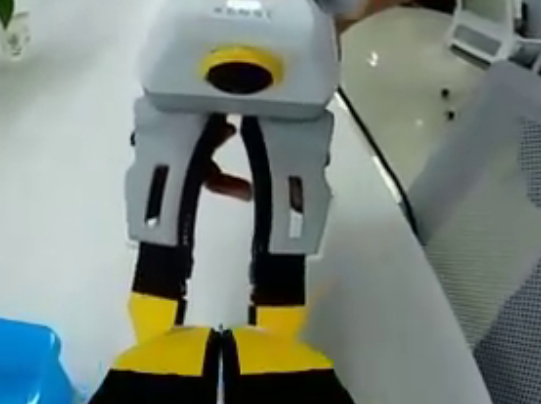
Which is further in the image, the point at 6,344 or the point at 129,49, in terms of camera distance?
the point at 129,49

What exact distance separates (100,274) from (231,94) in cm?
20.1

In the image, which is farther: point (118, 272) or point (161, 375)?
point (118, 272)

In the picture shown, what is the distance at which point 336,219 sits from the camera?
356mm

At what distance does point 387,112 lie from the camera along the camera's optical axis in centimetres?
234.8

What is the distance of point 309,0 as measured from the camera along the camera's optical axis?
121 millimetres

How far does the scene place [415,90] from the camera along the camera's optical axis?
2.631 metres

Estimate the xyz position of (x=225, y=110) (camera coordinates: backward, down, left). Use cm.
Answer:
(-17.1, -3.9, 1.9)

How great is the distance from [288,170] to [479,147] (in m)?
0.224

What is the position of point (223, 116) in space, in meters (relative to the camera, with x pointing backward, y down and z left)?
(-0.181, -0.039, 0.021)

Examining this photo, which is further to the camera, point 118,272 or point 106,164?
point 106,164

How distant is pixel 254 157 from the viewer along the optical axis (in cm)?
18.2

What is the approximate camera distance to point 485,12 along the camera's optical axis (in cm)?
194.2

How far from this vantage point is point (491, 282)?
0.954 feet

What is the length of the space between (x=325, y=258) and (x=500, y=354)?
0.161 meters

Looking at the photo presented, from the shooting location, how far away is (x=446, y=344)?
0.259m

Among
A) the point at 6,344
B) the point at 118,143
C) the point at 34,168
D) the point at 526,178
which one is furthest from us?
the point at 118,143

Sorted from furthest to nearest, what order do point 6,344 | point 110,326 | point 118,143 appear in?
point 118,143 → point 110,326 → point 6,344

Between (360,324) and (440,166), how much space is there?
164 mm

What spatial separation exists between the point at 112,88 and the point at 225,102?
0.439 meters

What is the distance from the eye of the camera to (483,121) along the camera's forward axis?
0.312m

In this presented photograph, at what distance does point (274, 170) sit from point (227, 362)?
9.2cm

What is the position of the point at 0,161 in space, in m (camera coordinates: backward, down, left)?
(-0.379, -0.037, 0.292)
